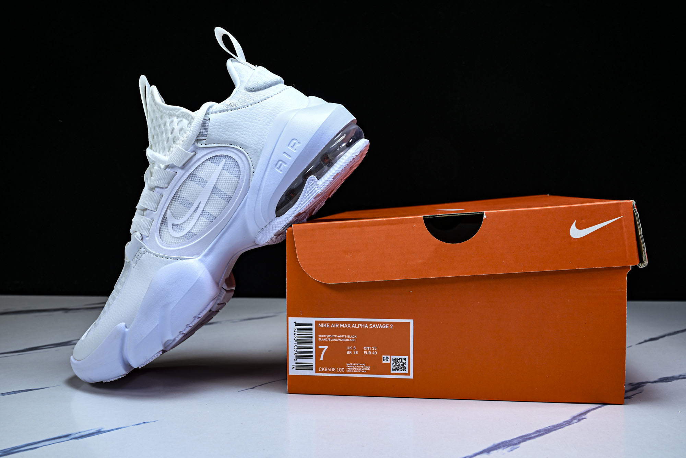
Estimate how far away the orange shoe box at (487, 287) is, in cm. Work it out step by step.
Edges: (286, 251), (647, 261)
Real size: about 32.5 cm
Size in the image = sqrt((647 - 286)^2 + (261 - 251)^2) = 361 px
Focal length: about 700 px
Distance from the camera = focal length * real size / size in the image = 700 * 32.5 / 361 = 63.0 cm
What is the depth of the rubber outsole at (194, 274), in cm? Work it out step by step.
Edges: (125, 375), (355, 144)
Real size: about 24.6 cm
Size in the image = sqrt((355 - 125)^2 + (375 - 144)^2) = 326 px
Distance from the camera = focal length * real size / size in the image = 700 * 24.6 / 326 = 52.8 cm
